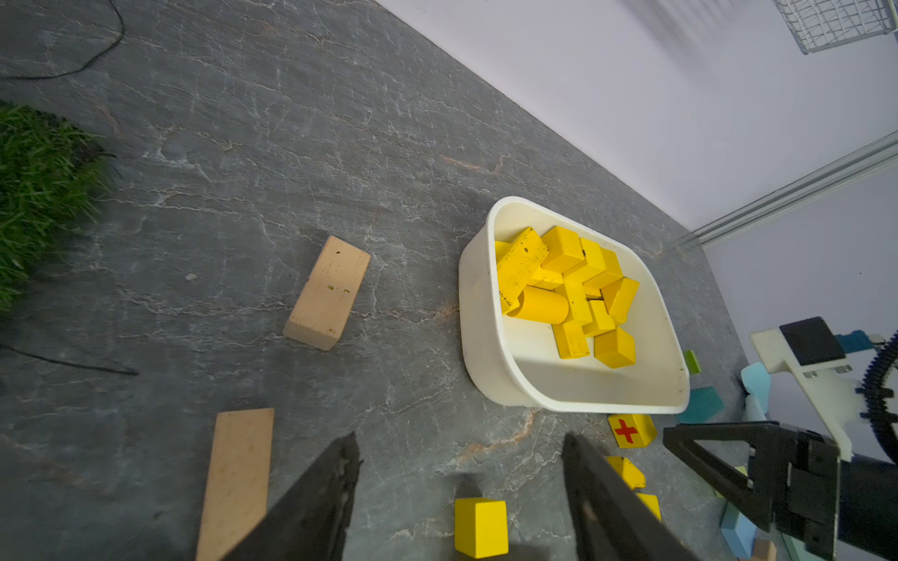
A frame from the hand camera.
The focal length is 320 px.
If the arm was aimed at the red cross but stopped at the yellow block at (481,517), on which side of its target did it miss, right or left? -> Left.
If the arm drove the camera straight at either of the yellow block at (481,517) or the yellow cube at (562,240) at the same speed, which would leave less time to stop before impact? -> The yellow block.
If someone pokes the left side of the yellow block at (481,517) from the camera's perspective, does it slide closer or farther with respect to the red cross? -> Closer.
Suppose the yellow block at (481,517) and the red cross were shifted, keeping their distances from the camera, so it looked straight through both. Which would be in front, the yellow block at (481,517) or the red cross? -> The yellow block.
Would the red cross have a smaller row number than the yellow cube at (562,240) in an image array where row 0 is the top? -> No.
